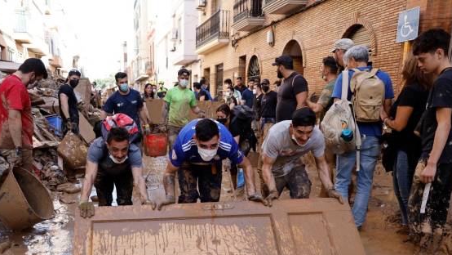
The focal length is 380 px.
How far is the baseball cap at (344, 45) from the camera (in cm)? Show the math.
Edge pixels: (333, 45), (354, 44)
True size ≈ 22.6 cm
Size in pixels = √((354 − 333)² + (45 − 44)²) = 21 px
Depth = focal length × true size / size in pixels = 380 × 22.6 / 21 = 409.0 cm
